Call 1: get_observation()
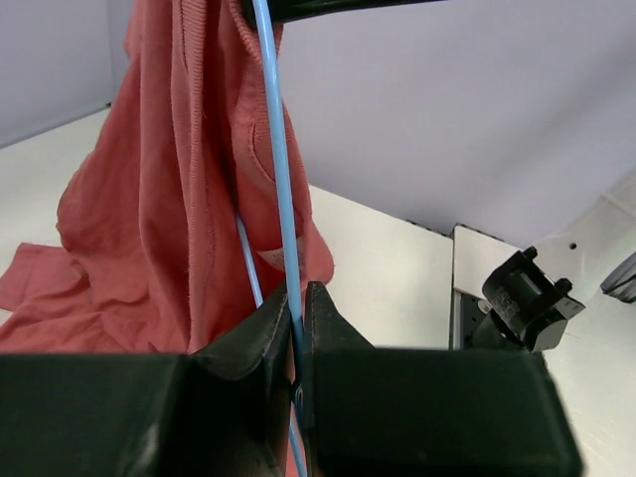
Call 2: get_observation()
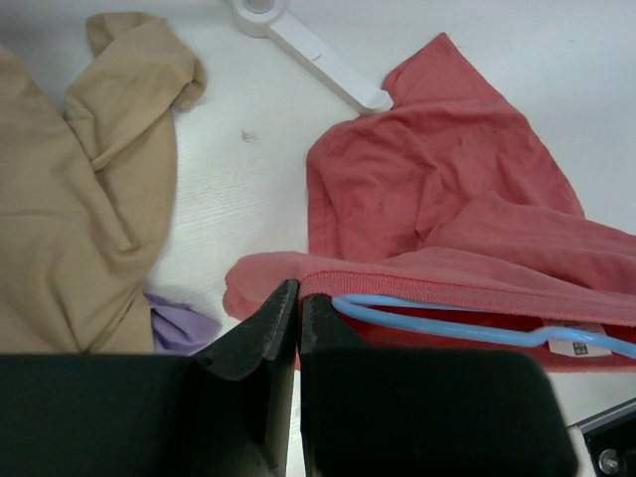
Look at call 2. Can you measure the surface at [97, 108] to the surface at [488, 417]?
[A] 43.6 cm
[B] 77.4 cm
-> [A] 43.6 cm
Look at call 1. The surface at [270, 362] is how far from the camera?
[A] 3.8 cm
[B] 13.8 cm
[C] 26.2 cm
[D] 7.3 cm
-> [D] 7.3 cm
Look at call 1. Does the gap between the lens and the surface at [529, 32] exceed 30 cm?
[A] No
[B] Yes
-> [B] Yes
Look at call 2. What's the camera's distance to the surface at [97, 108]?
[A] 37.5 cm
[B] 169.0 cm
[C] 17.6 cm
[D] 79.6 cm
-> [A] 37.5 cm
